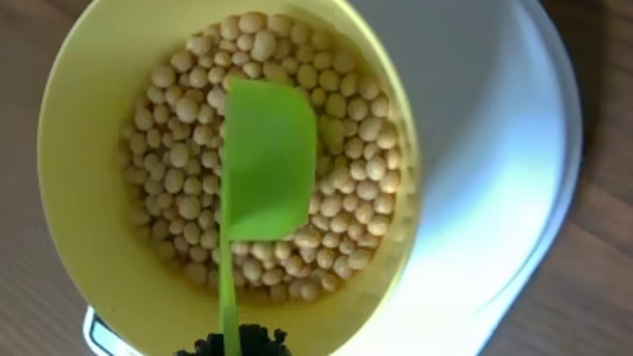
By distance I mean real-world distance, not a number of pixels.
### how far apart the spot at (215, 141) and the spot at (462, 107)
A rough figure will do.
7 cm

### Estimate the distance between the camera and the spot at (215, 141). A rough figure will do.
17 cm

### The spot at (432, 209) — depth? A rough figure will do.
17 cm

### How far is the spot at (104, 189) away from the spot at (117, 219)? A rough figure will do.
1 cm

